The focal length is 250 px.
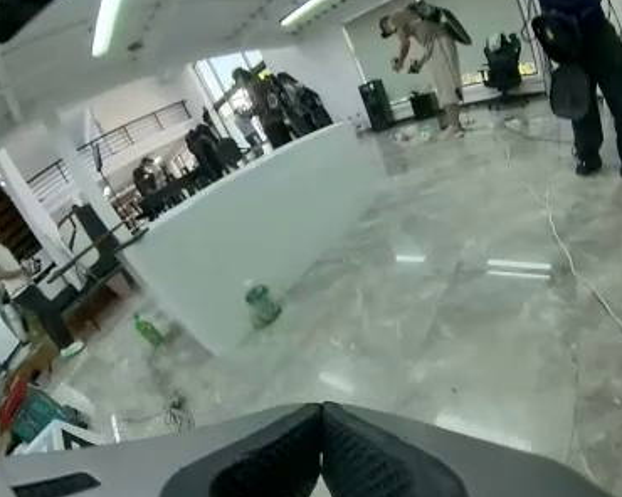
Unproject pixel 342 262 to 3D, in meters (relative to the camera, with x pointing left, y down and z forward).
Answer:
(-0.148, 0.067, 1.205)

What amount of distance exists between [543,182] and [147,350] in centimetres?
246.4

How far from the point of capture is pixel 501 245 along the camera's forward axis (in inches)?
32.66

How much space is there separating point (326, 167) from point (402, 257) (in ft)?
2.17

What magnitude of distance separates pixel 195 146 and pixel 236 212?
12.705ft

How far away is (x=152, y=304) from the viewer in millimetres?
2010

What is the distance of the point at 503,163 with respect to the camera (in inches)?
57.09

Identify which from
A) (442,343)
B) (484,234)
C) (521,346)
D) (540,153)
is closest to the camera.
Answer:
(521,346)

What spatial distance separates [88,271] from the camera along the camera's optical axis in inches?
114.28

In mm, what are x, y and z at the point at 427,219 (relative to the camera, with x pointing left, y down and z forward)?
(-593, -158, 1229)

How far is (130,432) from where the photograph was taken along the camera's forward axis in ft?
2.52

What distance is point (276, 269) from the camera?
1140 millimetres

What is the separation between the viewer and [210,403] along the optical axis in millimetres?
766

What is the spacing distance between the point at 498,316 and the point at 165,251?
106.4 cm

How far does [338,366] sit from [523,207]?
3.561 ft

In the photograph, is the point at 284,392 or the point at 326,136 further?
the point at 326,136

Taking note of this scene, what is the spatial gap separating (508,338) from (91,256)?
4.42 m

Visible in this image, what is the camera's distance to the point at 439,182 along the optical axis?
1581 mm

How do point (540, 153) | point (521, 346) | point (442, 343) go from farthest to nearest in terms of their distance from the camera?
point (540, 153), point (442, 343), point (521, 346)

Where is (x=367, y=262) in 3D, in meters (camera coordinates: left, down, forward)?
(-0.251, 0.062, 1.114)

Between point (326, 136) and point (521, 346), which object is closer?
point (521, 346)

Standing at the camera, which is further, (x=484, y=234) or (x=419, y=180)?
(x=419, y=180)

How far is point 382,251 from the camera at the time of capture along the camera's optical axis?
1.15m
